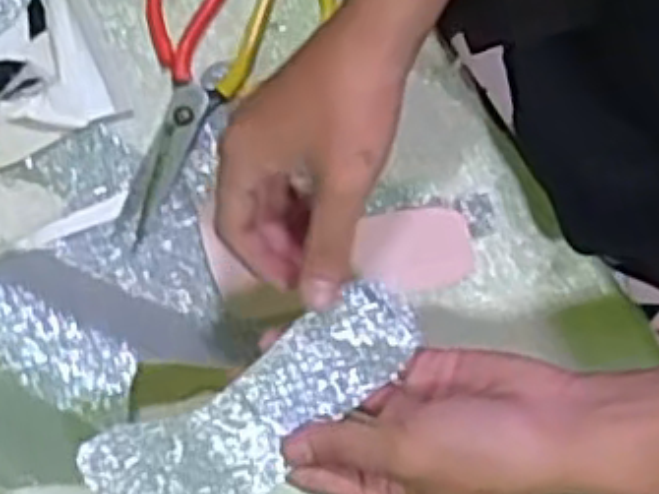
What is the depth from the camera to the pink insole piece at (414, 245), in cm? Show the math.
Edge pixels: (353, 250), (473, 250)
Physical size across the line of sight: about 7.4 cm
Apparent size = 473 - 353 = 120 px
Focal length: about 1110 px
Distance = focal length * physical size / apparent size = 1110 * 7.4 / 120 = 68.5 cm
